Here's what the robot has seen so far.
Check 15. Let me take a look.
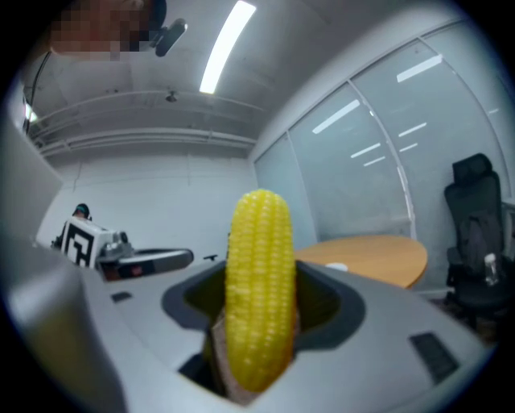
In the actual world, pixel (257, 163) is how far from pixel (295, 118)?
Around 4 ft

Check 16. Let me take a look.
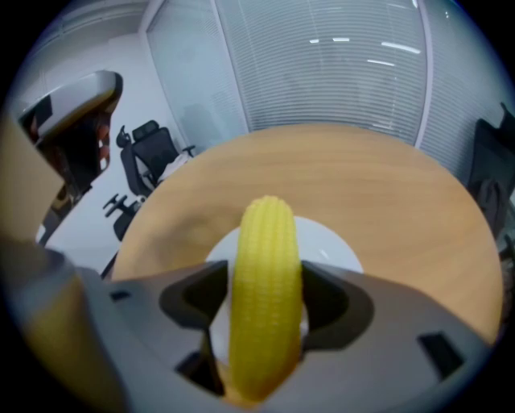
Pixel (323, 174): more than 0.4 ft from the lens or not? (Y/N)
Y

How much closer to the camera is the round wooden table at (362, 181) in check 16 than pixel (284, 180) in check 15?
6 ft

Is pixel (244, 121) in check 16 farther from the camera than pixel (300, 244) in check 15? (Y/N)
N

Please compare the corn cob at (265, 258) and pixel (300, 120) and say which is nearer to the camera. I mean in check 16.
The corn cob at (265, 258)

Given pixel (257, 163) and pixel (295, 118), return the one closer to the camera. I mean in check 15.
Pixel (295, 118)

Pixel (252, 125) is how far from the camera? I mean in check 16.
Around 3 ft

